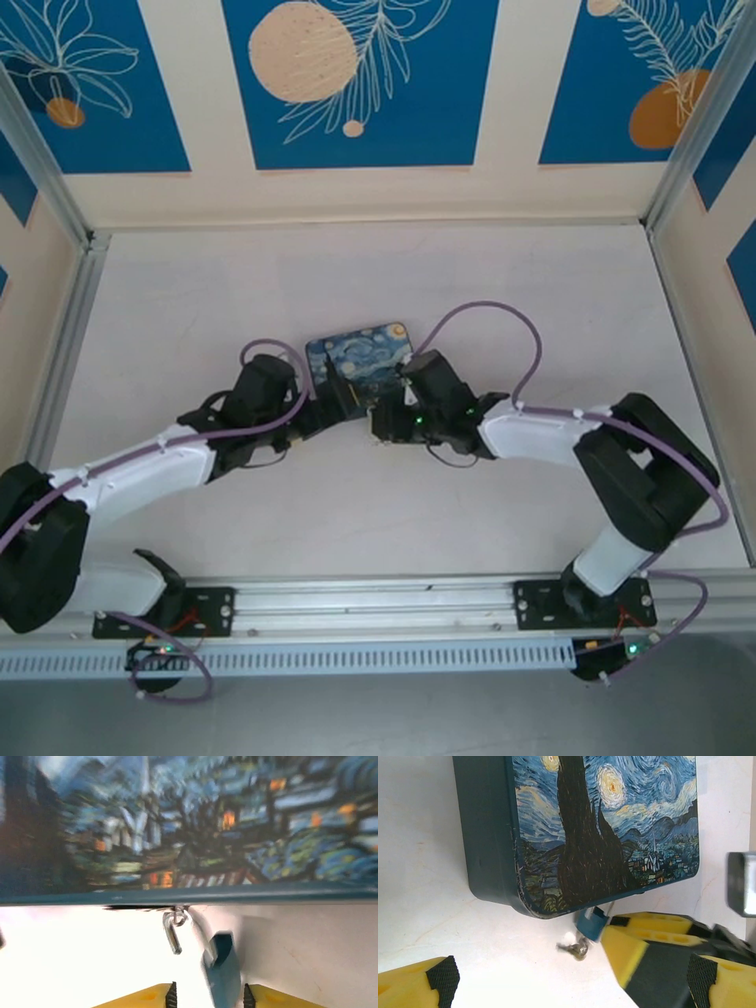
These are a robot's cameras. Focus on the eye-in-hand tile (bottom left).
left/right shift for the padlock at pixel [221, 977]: Right by 0.4 centimeters
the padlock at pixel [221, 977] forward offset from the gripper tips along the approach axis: 0.7 centimeters
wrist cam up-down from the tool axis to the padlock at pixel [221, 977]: Up by 0.3 centimeters
